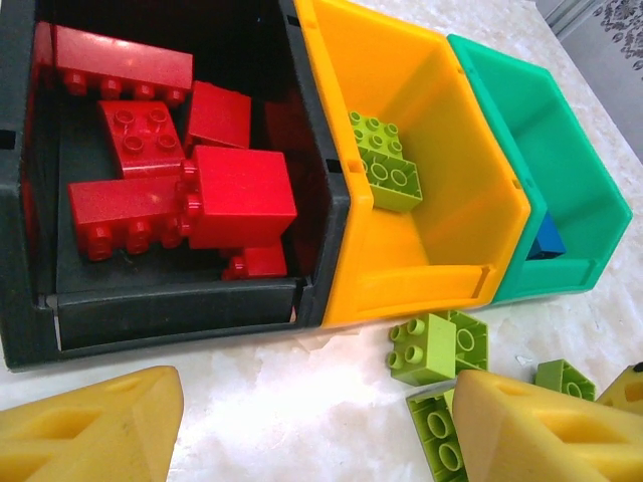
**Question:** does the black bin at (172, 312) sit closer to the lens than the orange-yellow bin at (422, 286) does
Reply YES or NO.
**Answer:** YES.

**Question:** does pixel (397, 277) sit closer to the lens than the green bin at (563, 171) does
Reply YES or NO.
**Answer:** YES.

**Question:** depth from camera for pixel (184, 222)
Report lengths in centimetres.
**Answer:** 16cm.

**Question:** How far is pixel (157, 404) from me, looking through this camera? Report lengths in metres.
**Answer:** 0.08m.

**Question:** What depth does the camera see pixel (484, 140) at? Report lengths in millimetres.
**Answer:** 236mm.

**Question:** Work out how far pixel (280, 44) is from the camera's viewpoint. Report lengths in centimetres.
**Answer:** 20cm.

